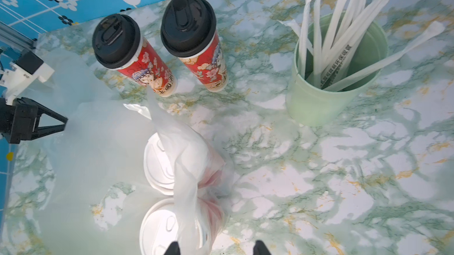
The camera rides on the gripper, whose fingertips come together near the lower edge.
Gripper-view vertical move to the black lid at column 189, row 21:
up
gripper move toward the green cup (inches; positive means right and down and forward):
[6, 0, 8]
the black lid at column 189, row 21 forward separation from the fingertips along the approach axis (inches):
10
